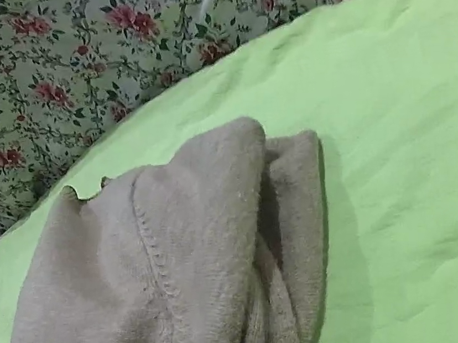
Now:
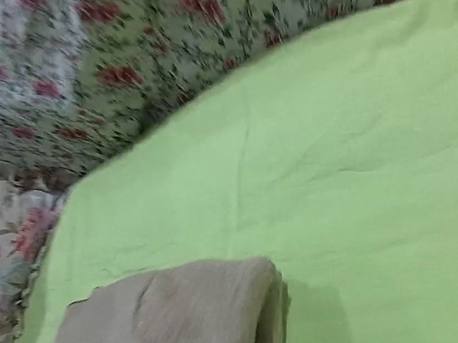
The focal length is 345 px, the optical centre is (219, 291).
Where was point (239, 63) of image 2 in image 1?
[97, 138]
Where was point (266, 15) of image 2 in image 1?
[109, 92]
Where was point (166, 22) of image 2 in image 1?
[31, 111]
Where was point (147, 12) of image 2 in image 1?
[15, 104]
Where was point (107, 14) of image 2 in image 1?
out of view
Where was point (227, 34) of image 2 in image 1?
[80, 115]
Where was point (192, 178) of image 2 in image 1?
hidden
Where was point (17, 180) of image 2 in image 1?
out of view
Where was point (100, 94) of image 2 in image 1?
out of view
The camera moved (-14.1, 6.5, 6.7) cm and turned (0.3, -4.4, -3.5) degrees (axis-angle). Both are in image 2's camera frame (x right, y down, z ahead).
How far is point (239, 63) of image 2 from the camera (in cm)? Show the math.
Match in image 1: (97, 138)
Lens distortion: too large to triangulate
Estimated depth ≈ 34.6 cm
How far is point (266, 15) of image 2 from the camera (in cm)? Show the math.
Match in image 1: (109, 92)
Lens distortion: too large to triangulate
Estimated depth ≈ 28.4 cm
